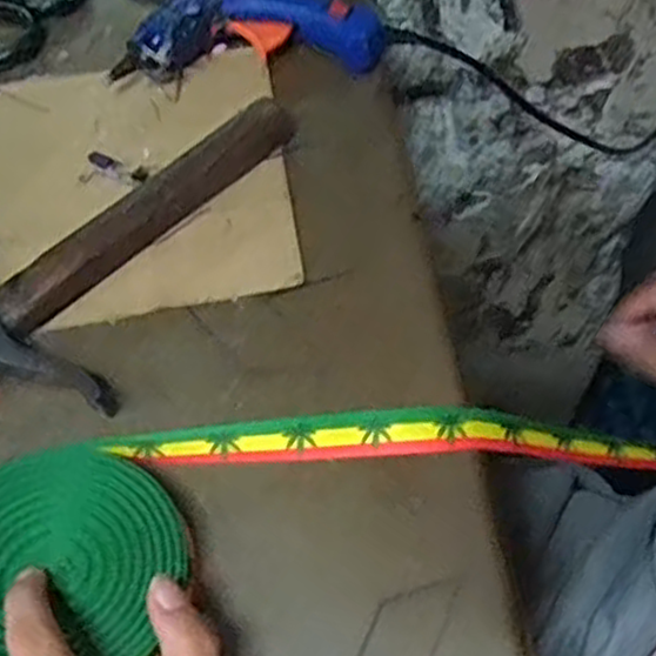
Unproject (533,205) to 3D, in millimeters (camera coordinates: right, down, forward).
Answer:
(151, -89, 634)

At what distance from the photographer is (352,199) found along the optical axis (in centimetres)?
43.2

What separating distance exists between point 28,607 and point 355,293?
0.639 feet

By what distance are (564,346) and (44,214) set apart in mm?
530

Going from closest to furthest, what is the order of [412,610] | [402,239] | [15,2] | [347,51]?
1. [412,610]
2. [402,239]
3. [347,51]
4. [15,2]

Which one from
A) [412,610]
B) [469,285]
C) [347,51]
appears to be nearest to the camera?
[412,610]

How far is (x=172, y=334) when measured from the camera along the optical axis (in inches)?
16.24

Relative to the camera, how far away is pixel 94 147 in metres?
0.47

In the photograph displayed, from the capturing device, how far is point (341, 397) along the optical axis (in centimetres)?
38.8

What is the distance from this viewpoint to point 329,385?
1.282 ft

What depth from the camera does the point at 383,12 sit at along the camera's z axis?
1.835ft

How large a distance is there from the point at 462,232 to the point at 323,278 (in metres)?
0.25

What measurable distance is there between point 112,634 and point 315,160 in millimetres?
245

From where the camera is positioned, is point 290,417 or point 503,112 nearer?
point 290,417

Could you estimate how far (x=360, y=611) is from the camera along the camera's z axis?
0.34m

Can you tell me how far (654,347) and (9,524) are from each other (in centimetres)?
31.3

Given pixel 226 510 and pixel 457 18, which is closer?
pixel 226 510

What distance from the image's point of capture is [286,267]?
16.63 inches

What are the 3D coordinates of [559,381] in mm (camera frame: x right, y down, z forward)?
(230, 54, 848)

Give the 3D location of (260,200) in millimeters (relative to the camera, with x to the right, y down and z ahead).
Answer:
(-33, -63, 443)

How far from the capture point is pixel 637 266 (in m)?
0.76

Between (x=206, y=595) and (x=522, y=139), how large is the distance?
36.0cm
